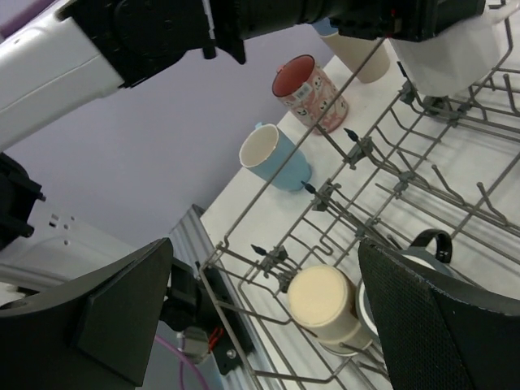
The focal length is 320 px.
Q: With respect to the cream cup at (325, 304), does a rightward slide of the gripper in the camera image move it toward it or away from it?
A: Toward it.
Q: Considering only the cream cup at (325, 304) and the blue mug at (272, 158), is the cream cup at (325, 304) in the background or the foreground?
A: The foreground.
